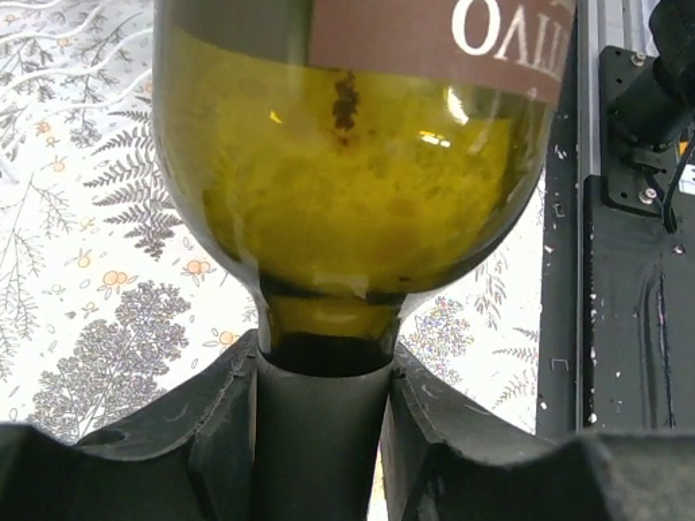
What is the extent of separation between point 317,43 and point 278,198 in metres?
0.023

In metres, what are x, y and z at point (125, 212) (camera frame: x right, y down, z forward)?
(-0.172, -0.038, 0.400)

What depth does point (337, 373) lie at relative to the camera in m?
0.104

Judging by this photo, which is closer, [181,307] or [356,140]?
[356,140]

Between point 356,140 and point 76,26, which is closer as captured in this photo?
point 356,140

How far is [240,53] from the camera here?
0.246ft

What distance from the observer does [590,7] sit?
23.65 inches

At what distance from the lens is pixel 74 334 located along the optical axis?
35.3 centimetres

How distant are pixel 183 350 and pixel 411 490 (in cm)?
30.2

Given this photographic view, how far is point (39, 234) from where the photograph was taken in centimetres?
38.1

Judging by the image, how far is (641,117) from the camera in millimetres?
488

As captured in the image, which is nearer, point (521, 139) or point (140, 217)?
point (521, 139)

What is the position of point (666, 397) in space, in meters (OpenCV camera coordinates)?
(0.243, 0.105, 0.404)

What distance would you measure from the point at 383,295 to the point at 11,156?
1.390 feet

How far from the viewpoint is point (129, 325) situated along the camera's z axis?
36.3 centimetres

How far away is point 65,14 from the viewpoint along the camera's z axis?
1.565 feet

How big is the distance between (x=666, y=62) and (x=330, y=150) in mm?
456

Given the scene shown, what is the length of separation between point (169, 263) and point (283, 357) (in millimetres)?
308

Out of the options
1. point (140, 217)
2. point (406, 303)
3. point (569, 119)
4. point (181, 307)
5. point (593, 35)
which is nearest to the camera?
point (406, 303)

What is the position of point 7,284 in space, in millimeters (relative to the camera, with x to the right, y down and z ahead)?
(-242, 17, 360)

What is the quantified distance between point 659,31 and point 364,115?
0.462 meters

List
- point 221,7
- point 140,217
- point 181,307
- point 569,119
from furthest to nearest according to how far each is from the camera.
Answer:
point 569,119 → point 140,217 → point 181,307 → point 221,7

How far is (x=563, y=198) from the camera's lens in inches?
19.25
